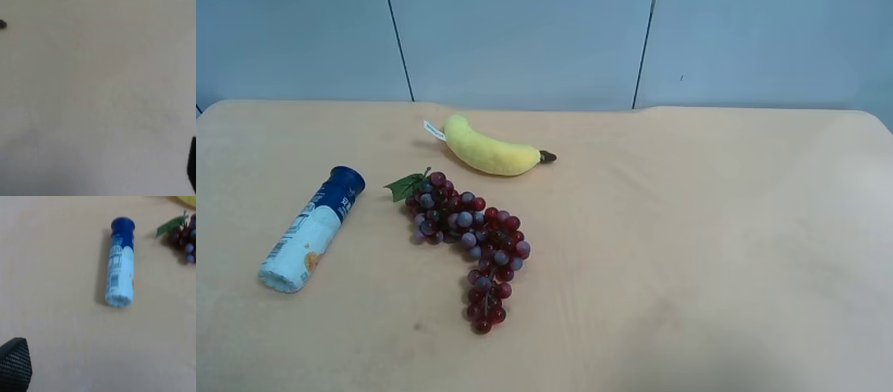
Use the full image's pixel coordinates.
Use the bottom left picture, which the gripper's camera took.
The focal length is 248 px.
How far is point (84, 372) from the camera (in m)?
0.402
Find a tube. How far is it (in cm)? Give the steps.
Location: (120, 277)
Edges: (108, 261), (133, 262)
Apparent size = sqrt((133 - 108)**2 + (262 - 261)**2) = 25 px
Real size ~ 4.6 cm
Depth = focal length * real size / apparent size = 248 * 4.6 / 25 = 45.6 cm
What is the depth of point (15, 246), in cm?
51.7
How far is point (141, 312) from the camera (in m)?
0.450
